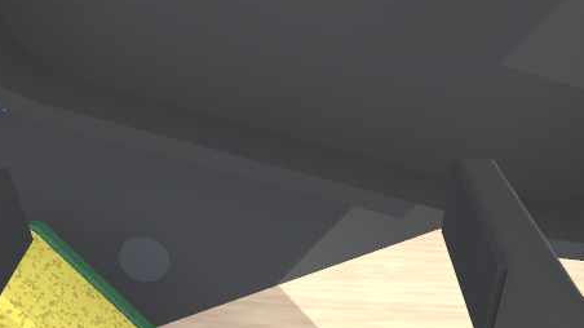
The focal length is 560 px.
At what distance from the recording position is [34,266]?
185 mm

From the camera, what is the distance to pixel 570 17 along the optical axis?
0.168 metres

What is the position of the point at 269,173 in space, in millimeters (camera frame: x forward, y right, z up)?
(159, -6, -3)

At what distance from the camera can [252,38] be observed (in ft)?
0.569

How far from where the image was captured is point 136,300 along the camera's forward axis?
214 millimetres

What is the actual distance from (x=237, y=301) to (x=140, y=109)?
0.085 m

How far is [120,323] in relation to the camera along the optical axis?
0.665ft

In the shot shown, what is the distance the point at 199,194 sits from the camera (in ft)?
0.646

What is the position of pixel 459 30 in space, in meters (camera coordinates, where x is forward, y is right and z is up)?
(0.170, 0.052, 0.041)

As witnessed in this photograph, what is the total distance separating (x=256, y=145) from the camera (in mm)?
169

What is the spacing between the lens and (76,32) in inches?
6.87

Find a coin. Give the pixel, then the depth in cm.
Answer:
(145, 258), 20.5 cm
